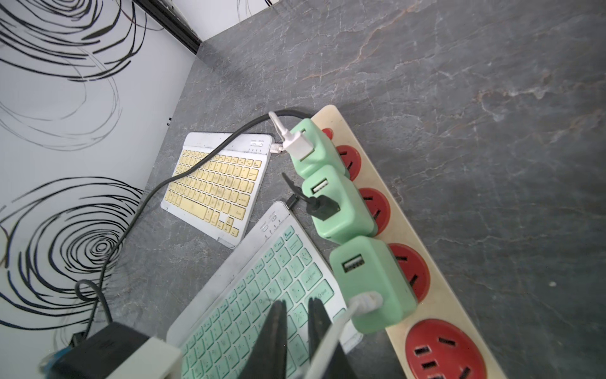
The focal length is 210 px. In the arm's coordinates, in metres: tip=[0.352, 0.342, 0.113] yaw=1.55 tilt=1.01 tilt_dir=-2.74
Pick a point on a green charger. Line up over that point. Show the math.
Green charger: pixel (370, 282)
Spot straight below the gripper: (364, 301)
Offset right in the image: about 0.028 m
Offset up in the image: about 0.012 m
Image right, in the arm's axes = (cos(yaw), sin(yaw)) = (cos(1.55), sin(1.55)) = (0.021, 1.000)
Image up, in the arm's axes = (-sin(yaw), cos(yaw)) = (-1.000, 0.021)
Move = offset right * image right + offset up * image up = 0.028 * (0.021, 1.000) + 0.012 * (-1.000, 0.021) = (-0.011, 0.028) m
Target = tip + move = (0.352, 0.342) + (-0.011, 0.028) = (0.341, 0.370) m
Distance to move = sqrt((-0.011)^2 + 0.028^2) = 0.030 m
Lined up before moving (within 0.02 m)? 0.030 >= 0.02, so no
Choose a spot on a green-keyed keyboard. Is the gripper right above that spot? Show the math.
Green-keyed keyboard: pixel (262, 282)
Spot straight below the gripper: (364, 301)
Offset right in the image: about -0.106 m
Offset up in the image: about 0.015 m
Image right, in the arm's axes = (cos(yaw), sin(yaw)) = (cos(1.55), sin(1.55)) = (0.021, 1.000)
Image up, in the arm's axes = (-sin(yaw), cos(yaw)) = (-1.000, 0.021)
Move = offset right * image right + offset up * image up = -0.106 * (0.021, 1.000) + 0.015 * (-1.000, 0.021) = (-0.017, -0.106) m
Target = tip + move = (0.352, 0.342) + (-0.017, -0.106) = (0.335, 0.236) m
Distance to move = sqrt((-0.017)^2 + (-0.106)^2) = 0.107 m
Lined up (within 0.02 m)? 0.107 >= 0.02, so no
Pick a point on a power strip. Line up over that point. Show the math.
Power strip: pixel (370, 183)
Spot straight below the gripper: (364, 301)
Offset right in the image: about 0.024 m
Offset up in the image: about 0.080 m
Image right, in the arm's axes = (cos(yaw), sin(yaw)) = (cos(1.55), sin(1.55)) = (0.021, 1.000)
Image up, in the arm's axes = (-sin(yaw), cos(yaw)) = (-1.000, 0.021)
Move = offset right * image right + offset up * image up = 0.024 * (0.021, 1.000) + 0.080 * (-1.000, 0.021) = (-0.079, 0.026) m
Target = tip + move = (0.352, 0.342) + (-0.079, 0.026) = (0.273, 0.368) m
Distance to move = sqrt((-0.079)^2 + 0.026^2) = 0.083 m
Lined up before moving (within 0.02 m)? 0.083 >= 0.02, so no
